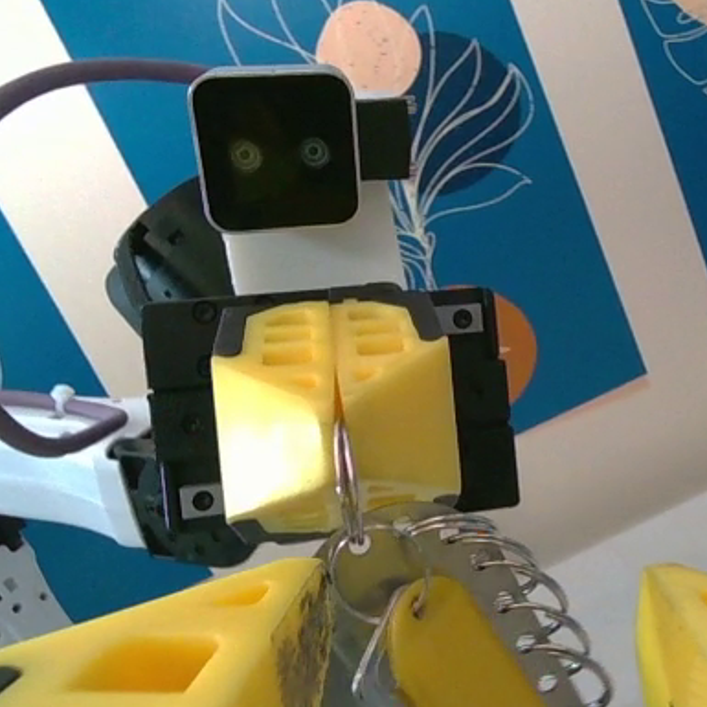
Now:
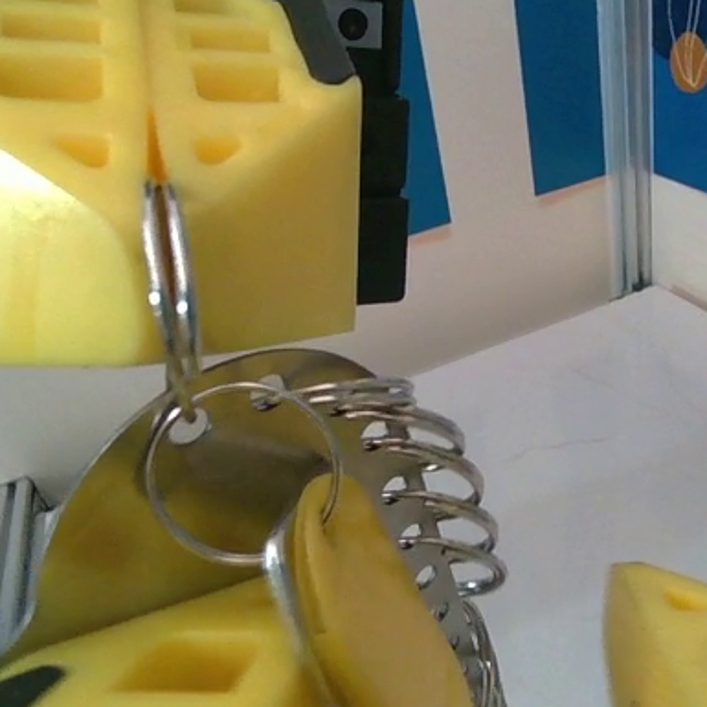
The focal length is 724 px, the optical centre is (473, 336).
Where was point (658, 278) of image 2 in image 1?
out of view
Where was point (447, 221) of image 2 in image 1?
[643, 372]
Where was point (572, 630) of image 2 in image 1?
out of view
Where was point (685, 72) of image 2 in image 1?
out of view
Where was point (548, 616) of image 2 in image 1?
out of view
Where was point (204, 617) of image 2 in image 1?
on the gripper
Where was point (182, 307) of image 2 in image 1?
moved
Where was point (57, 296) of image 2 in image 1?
moved
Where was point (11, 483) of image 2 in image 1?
hidden
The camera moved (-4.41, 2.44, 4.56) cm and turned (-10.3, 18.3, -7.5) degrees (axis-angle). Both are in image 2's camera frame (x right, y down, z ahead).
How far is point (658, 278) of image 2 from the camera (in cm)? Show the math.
In image 1: out of view, so can't triangulate
Estimated depth ≈ 91.6 cm
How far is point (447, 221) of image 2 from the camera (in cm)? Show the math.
In image 1: (643, 372)
Lens distortion: small
With the camera's turn undone = (643, 372) rotated by (10.3, -18.3, 7.5) degrees = (411, 248)
Shift in x = 411 - 447 = -36 px
Pixels from centre = 411 - 473 = -62 px
Depth = (focal length · move right - pixels from centre · move ahead) / shift = (724 · (-4.41) - (-62) · 4.56) / (-36) = (-3192.84 - (-282.72)) / (-36) = -2910.12 / (-36) = 80.8 cm
